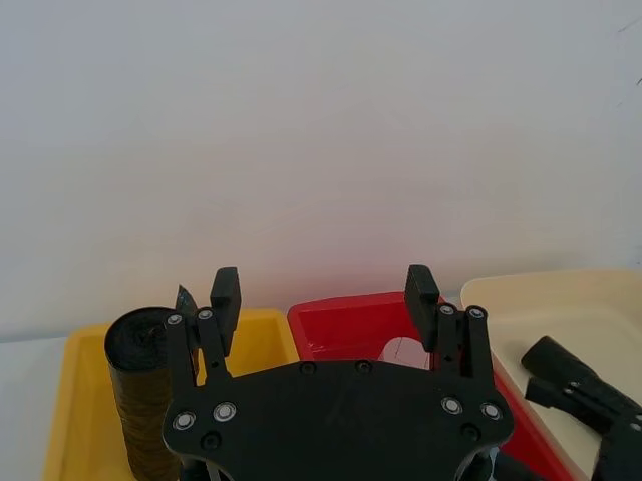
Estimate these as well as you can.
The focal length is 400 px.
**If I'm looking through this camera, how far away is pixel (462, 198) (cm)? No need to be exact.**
45 centimeters

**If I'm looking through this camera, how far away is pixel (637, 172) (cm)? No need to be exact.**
51 centimeters

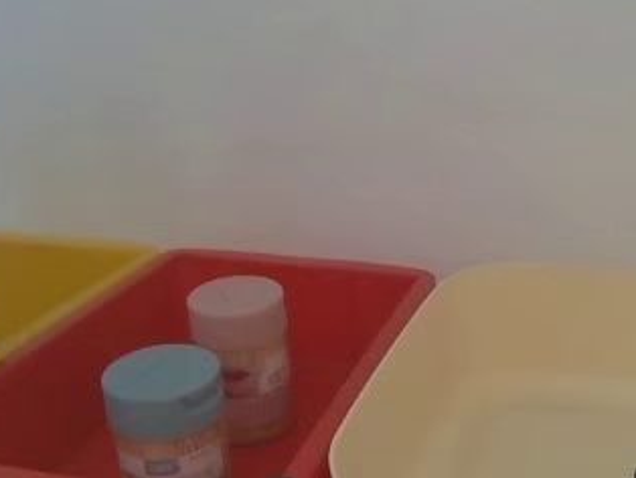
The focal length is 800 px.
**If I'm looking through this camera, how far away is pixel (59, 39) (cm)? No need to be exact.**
61 centimeters

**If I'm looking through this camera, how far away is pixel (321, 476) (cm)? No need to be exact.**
32 centimeters

